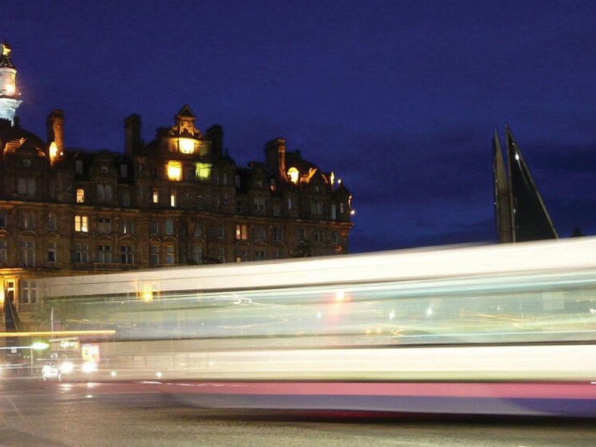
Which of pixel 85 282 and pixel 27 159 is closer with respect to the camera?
pixel 85 282

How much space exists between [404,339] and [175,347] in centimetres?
442

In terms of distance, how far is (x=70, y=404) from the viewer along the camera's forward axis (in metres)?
21.5

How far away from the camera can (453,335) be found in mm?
13868

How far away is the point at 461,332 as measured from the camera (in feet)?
45.3

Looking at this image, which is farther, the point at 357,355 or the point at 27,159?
the point at 27,159

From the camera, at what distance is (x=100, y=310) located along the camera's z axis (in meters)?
17.4

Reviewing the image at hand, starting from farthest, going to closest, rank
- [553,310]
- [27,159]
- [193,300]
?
[27,159]
[193,300]
[553,310]

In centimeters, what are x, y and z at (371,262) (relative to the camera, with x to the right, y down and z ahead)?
(123, 65, 1489)

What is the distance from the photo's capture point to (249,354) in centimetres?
1530

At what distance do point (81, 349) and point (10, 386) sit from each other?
17674 millimetres

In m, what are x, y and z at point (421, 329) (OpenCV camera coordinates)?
(1.95, 1.68, 14.10)

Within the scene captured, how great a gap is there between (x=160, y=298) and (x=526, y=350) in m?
6.87

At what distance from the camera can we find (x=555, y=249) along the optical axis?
44.7 ft

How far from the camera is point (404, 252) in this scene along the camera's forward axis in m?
14.9

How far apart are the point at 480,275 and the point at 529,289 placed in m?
0.80

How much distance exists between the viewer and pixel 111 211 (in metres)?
78.0

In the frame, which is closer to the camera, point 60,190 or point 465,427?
point 465,427

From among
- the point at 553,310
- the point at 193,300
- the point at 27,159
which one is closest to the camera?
the point at 553,310

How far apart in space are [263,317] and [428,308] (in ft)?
9.71

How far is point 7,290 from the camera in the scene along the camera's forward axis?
7220 centimetres

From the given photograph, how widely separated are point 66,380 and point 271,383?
24179mm

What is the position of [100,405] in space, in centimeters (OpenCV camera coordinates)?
(-469, 431, 2100)
